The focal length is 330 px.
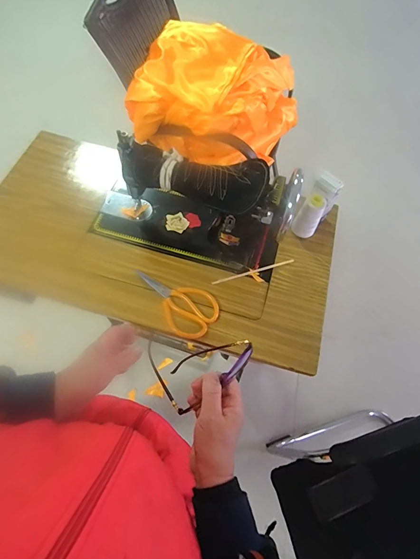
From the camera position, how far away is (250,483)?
1.219 m

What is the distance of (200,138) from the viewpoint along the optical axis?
3.623 ft

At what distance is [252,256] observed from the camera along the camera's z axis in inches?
28.13

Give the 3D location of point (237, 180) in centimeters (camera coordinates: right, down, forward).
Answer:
(4.9, -17.4, 57.3)

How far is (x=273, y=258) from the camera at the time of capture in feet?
2.356

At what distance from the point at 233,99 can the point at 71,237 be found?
68.5 cm

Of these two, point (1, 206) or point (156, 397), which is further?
point (156, 397)

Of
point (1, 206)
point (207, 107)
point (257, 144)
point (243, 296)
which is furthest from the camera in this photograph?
point (257, 144)

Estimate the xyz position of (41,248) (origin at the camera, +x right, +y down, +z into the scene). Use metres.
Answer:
(-0.378, -0.070, 0.730)

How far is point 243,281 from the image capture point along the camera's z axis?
69.1 cm

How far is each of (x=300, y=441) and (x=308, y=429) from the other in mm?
65

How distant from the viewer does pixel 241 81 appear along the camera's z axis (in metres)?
1.044

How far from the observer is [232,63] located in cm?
104.9

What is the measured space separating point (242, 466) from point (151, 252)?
3.283 ft

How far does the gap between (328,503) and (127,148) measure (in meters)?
0.908

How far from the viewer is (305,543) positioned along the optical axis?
764 mm

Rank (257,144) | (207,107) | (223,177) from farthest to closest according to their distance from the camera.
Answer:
(257,144) > (207,107) > (223,177)

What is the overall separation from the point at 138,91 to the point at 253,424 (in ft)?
4.003

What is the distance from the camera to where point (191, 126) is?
1.041 meters

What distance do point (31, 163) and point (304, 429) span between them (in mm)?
1218

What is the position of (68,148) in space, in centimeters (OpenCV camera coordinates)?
(-34.8, -32.3, 80.3)

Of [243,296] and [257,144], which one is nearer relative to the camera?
[243,296]

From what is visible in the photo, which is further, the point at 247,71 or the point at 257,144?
the point at 257,144
